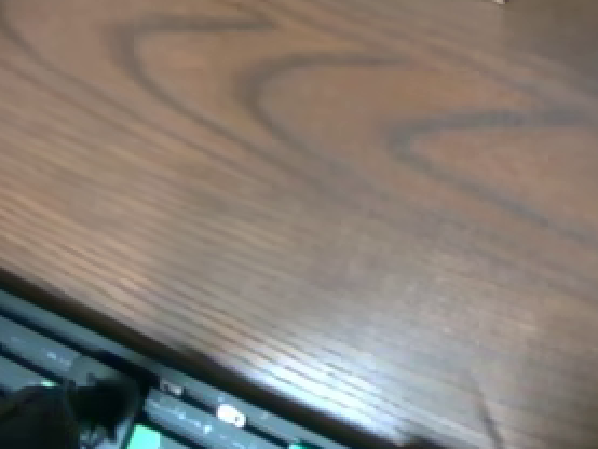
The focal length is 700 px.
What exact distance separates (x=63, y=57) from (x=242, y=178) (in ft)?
0.51

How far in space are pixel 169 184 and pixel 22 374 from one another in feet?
0.44

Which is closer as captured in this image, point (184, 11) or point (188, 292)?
point (188, 292)

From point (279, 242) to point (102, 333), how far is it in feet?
0.39

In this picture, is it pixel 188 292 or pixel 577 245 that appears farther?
pixel 188 292

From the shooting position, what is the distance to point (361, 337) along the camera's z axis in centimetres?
38.5

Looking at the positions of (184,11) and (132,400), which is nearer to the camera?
(132,400)

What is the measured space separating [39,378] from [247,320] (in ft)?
0.40

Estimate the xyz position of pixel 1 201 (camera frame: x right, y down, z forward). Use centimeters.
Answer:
(-18.4, -1.5, 47.2)

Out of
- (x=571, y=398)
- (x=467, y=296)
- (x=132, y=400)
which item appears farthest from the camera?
(x=132, y=400)

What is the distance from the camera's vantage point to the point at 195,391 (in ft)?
1.30

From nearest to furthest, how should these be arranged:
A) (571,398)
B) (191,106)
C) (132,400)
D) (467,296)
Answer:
1. (571,398)
2. (467,296)
3. (132,400)
4. (191,106)

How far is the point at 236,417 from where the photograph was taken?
0.39 m

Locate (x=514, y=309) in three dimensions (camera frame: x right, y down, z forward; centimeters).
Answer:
(11.4, 4.5, 36.1)

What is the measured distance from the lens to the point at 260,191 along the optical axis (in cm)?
41.8

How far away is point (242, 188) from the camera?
0.42 metres

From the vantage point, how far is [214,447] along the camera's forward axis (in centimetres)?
38.7

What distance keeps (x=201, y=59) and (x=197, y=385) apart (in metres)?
0.20

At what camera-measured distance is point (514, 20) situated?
0.39 meters

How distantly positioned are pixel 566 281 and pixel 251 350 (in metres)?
0.18

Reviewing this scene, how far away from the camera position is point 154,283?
1.408 ft

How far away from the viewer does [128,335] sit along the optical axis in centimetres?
42.9

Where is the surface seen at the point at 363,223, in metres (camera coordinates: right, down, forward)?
(0.037, -0.001, 0.395)
